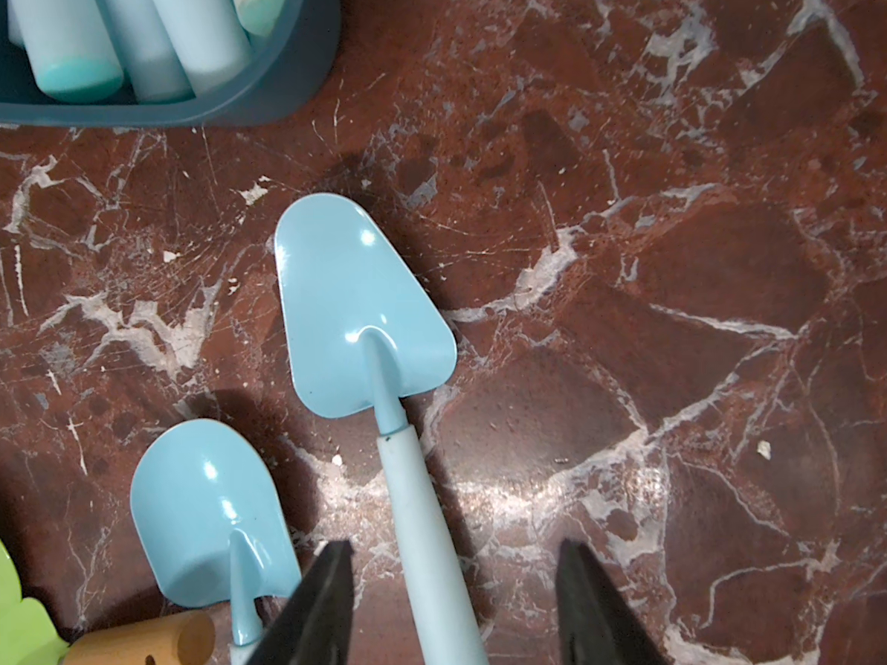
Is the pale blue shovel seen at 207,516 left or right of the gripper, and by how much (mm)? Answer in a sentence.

The TCP must translate sideways to align with the pale blue shovel seen at 207,516, by 118 millimeters to the left.

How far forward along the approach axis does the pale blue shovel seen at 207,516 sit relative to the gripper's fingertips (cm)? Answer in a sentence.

Looking down the gripper's axis, the fingertips are behind the pale blue shovel seen at 207,516 by 10.2 centimeters.

